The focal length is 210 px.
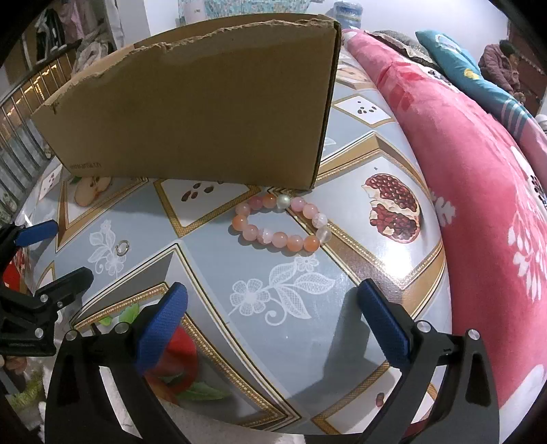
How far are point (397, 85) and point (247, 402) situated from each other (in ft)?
1.510

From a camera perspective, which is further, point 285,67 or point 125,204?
point 125,204

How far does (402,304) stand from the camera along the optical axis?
0.105 m

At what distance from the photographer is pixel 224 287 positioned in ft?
0.382

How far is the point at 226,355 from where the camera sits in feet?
0.316

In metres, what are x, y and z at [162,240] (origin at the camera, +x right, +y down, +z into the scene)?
(-0.075, 0.010, 0.132)

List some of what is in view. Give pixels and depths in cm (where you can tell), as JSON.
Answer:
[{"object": "pink flowered blanket", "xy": [479, 191]}, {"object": "cardboard box", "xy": [191, 109], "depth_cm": 9.9}, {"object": "counter", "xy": [307, 307], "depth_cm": 10.9}, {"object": "ring", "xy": [122, 248]}]

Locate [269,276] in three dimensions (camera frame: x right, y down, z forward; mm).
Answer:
(-1, 29, 119)

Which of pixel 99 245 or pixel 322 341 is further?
pixel 99 245

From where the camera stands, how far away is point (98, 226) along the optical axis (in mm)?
140

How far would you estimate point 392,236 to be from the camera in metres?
0.128

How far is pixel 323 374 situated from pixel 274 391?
27mm

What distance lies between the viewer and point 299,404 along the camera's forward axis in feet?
0.267

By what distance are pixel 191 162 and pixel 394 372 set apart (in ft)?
0.631

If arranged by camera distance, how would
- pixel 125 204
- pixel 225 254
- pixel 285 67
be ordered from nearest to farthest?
1. pixel 285 67
2. pixel 225 254
3. pixel 125 204

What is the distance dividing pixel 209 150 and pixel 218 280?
8.2 cm

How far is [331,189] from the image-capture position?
0.491 feet

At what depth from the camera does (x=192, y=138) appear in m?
0.118
